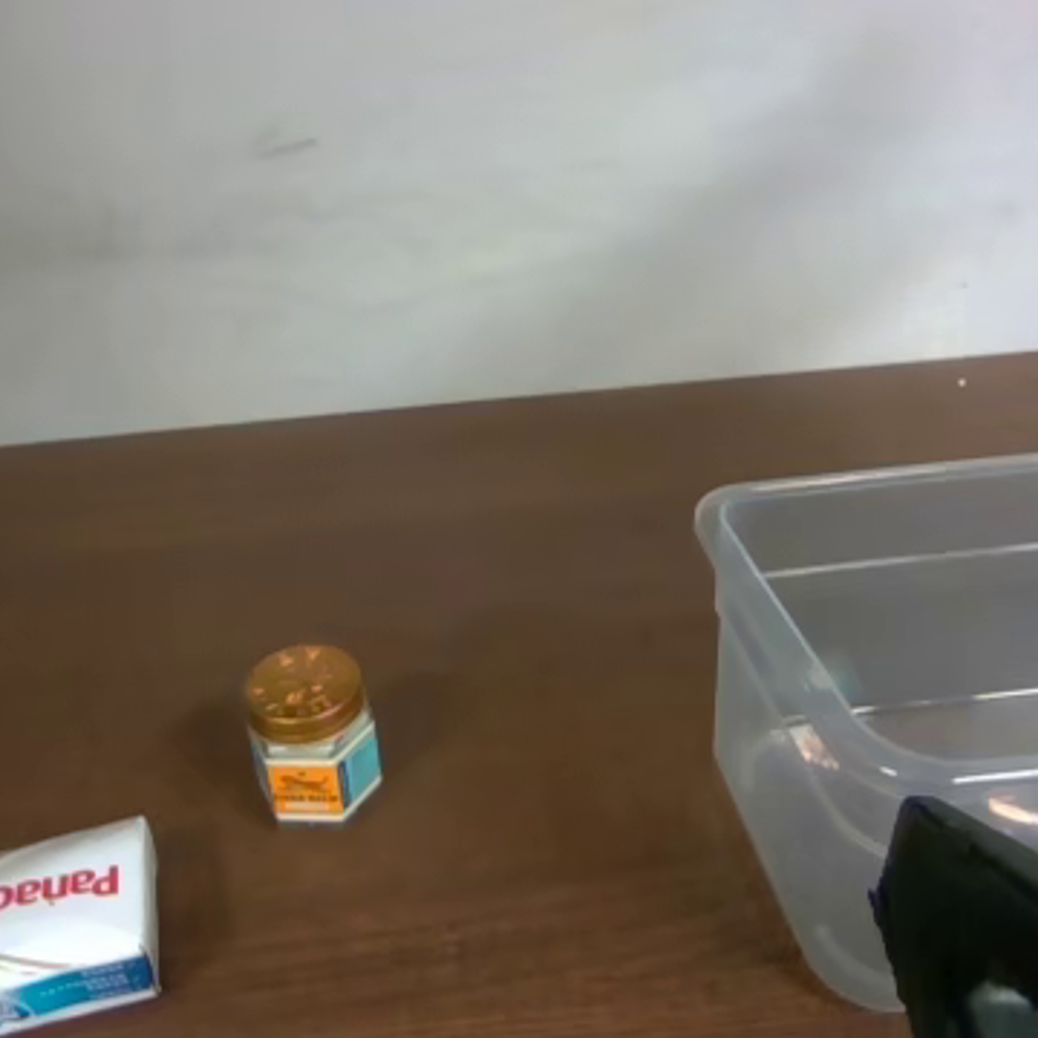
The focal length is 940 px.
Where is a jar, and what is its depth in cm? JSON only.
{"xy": [304, 690], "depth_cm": 29.8}
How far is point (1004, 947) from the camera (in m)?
0.075
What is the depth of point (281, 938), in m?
0.279
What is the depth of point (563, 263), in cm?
58.7
